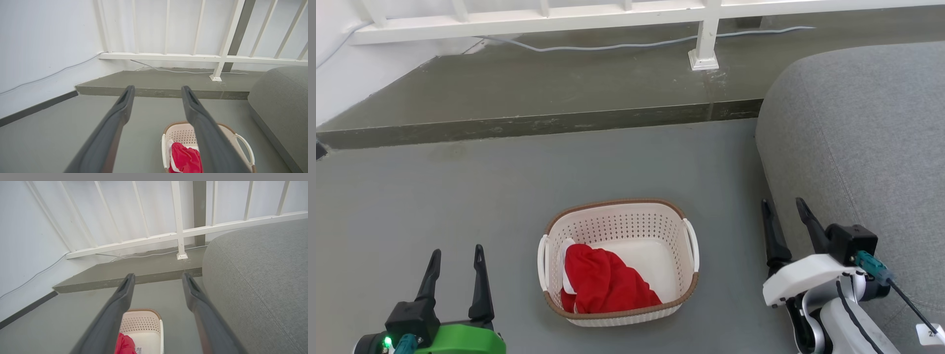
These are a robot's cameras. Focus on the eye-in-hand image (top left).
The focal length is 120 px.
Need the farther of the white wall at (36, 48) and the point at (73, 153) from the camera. The white wall at (36, 48) is deeper.
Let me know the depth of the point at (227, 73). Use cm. Looks like 96.1 cm.
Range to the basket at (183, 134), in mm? Around 508 mm.
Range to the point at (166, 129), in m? The depth is 0.451 m.
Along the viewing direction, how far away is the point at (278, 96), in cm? I'd estimate 46.3 cm.
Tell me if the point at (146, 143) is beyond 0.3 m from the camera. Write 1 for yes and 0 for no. 1
